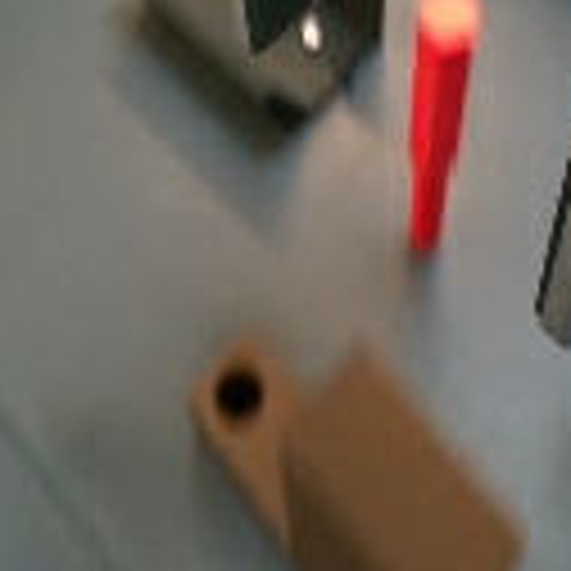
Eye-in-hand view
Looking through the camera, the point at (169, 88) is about 0.374 metres away.
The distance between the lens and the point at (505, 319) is 0.304 metres.
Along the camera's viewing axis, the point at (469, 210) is 0.329 metres out.
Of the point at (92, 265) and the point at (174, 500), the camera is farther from the point at (92, 265).
